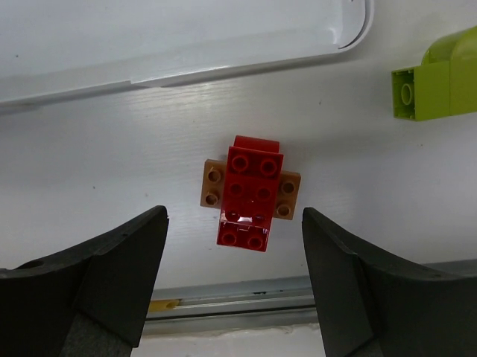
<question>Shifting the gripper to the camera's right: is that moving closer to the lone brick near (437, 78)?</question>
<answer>yes</answer>
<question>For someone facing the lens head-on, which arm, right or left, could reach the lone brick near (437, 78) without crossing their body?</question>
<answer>left</answer>
